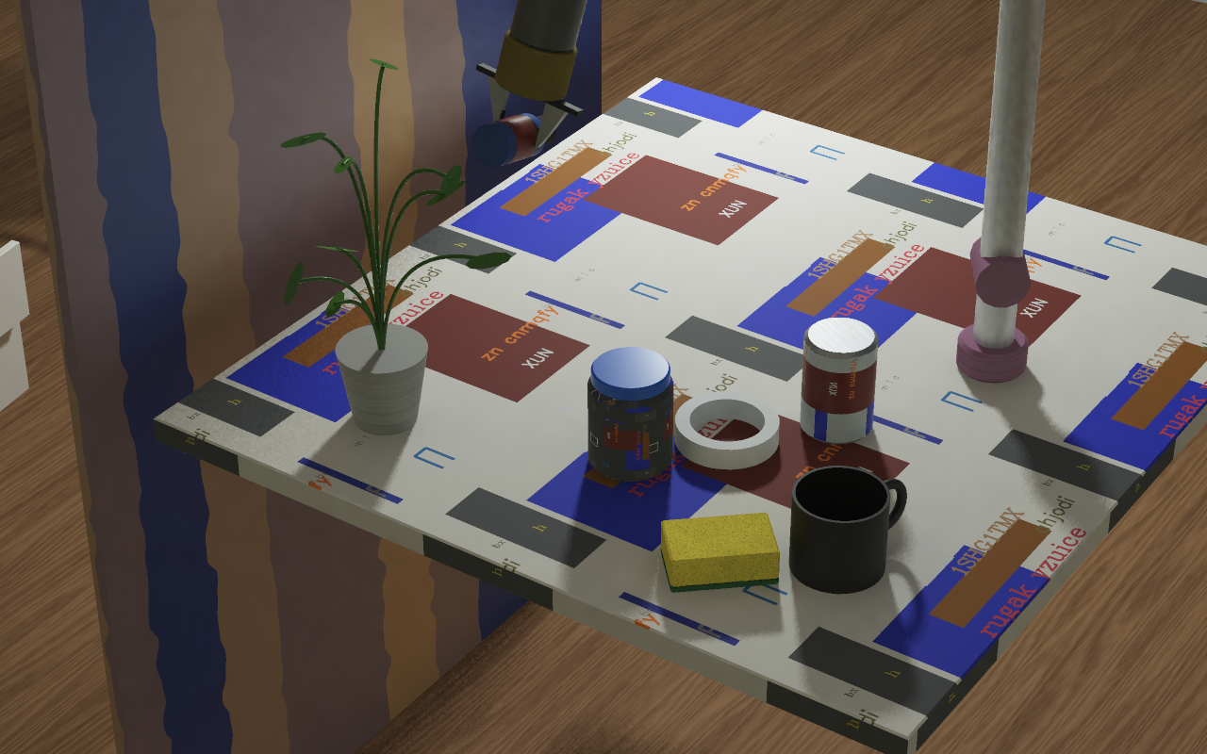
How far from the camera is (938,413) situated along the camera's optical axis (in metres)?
2.709

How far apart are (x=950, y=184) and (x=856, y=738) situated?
0.976 meters

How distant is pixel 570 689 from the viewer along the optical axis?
353.3 centimetres

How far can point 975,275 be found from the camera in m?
2.701

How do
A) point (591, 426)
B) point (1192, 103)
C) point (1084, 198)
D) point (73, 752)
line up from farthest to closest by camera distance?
point (1192, 103)
point (1084, 198)
point (73, 752)
point (591, 426)

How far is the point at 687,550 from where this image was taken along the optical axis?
245.2 cm

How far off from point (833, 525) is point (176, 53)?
33.26 inches

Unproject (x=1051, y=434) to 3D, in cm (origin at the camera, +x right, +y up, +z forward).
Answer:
(45.4, -5.8, 267.7)

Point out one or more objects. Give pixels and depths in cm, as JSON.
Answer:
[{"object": "can", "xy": [838, 380], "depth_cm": 261.5}, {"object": "sponge", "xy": [719, 552], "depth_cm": 245.0}]

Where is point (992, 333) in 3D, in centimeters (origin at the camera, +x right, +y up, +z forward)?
(40.3, 4.5, 273.6)

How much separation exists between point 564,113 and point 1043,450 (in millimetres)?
587

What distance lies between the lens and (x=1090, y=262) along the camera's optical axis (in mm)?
2961

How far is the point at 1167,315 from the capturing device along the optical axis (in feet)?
9.406

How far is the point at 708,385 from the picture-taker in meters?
2.753

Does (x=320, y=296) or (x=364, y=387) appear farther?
(x=320, y=296)

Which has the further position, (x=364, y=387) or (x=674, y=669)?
(x=674, y=669)

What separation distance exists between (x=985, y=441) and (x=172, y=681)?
99.8 cm

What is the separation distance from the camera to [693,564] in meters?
2.443
